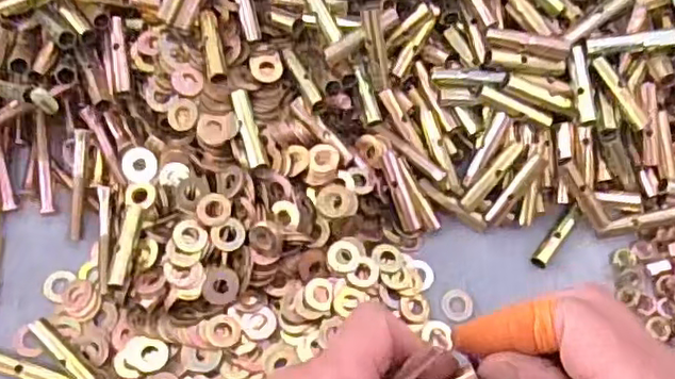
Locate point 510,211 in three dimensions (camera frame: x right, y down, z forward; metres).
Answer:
(0.092, 0.012, 0.357)

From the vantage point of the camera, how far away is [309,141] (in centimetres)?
34.5

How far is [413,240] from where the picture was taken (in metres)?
0.360

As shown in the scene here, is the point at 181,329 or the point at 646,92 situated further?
the point at 646,92

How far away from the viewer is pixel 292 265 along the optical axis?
335 mm

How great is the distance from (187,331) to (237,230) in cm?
5.3

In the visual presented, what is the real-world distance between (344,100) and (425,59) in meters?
0.052

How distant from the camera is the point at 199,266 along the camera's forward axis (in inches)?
12.73

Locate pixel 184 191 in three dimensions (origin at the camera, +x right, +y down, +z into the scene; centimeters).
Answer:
(-7.7, 0.1, 34.0)

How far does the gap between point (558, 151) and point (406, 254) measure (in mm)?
99

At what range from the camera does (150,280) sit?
324 millimetres

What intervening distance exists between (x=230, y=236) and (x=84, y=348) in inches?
3.39

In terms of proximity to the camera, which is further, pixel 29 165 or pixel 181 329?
pixel 29 165

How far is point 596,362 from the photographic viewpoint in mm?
239

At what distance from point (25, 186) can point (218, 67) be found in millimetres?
119

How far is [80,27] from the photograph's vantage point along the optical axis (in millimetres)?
349

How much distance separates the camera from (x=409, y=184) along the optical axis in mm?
355

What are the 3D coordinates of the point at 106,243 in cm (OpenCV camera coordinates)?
(-11.6, 2.7, 33.8)

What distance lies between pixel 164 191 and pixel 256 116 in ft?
0.199

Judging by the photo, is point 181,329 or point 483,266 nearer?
point 181,329

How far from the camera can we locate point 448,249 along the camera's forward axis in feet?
1.169
